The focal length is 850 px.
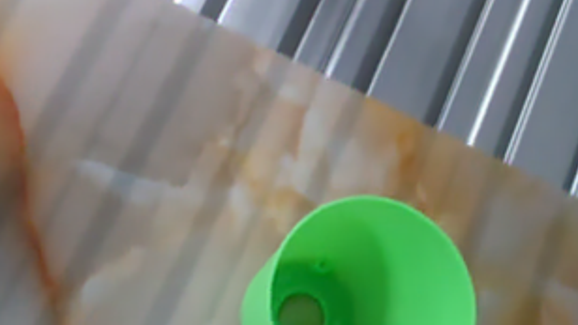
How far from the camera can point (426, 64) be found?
422 mm

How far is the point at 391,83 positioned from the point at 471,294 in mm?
145

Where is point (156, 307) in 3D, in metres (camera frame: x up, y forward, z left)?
(-0.061, 0.359, 0.056)

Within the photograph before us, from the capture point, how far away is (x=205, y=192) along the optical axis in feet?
1.23

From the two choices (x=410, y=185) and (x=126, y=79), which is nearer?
(x=126, y=79)

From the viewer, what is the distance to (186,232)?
1.214 ft

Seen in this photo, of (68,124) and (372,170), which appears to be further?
(372,170)

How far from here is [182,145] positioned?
37.8cm

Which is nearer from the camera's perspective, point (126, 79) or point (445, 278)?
point (445, 278)

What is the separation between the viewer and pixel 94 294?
1.161 feet

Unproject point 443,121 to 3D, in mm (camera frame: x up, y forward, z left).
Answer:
(20, 417, -76)

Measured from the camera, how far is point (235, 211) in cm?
37.8

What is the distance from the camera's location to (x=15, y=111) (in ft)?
1.19

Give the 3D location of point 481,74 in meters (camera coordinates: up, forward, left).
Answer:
(0.045, 0.429, -0.097)

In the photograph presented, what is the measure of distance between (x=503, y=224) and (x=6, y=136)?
0.23m

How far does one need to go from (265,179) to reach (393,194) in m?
0.06

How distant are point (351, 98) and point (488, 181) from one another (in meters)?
0.08

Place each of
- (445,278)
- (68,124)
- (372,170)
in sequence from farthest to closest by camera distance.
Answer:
1. (372,170)
2. (68,124)
3. (445,278)

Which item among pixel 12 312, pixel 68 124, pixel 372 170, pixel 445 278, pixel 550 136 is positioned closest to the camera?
pixel 445 278

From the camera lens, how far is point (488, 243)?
408mm

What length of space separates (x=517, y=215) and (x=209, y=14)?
0.18 m

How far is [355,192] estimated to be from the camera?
0.40 metres

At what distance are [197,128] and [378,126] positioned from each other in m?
0.09
